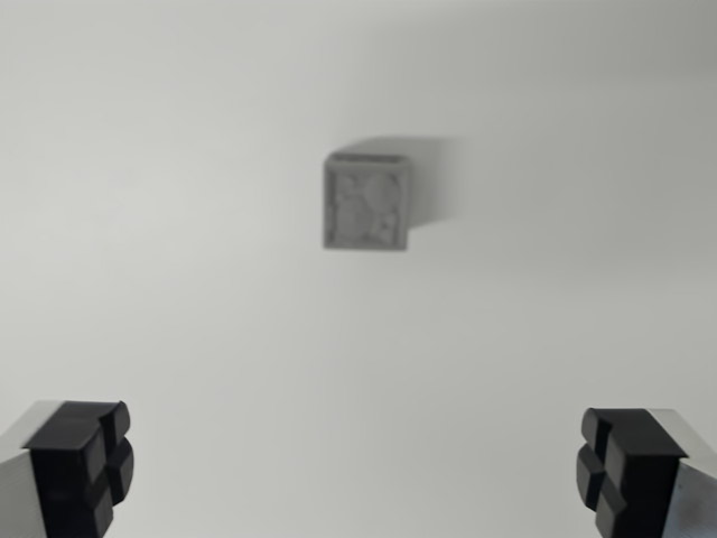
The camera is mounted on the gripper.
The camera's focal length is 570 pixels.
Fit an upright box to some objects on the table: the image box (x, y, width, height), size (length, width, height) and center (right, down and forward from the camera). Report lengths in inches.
- gray cube: [324, 154, 86, 96], [2.2, 2.0, 2.0], [0.2, -1.8, 14.7] in

